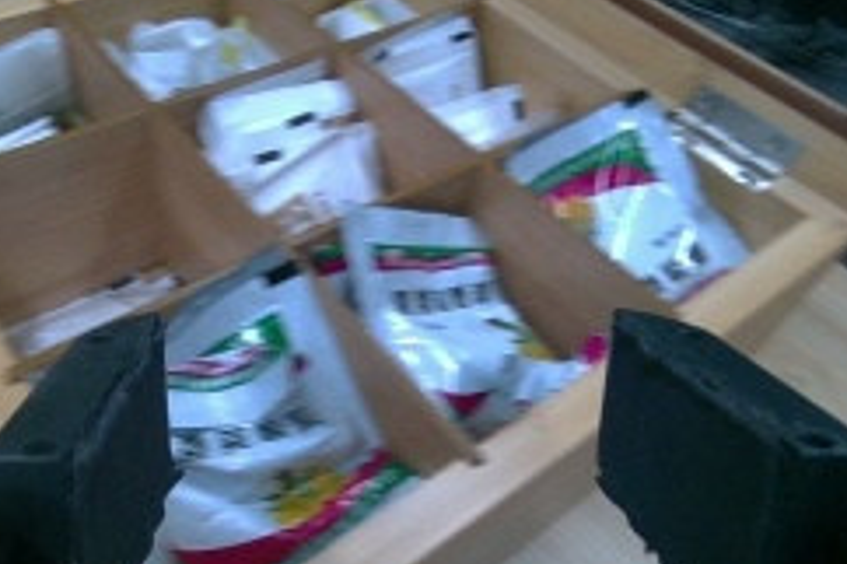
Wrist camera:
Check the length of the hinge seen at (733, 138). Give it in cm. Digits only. 3.8
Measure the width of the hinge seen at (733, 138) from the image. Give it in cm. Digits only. 1.9
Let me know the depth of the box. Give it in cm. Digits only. 22.3
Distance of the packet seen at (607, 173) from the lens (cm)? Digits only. 24.0
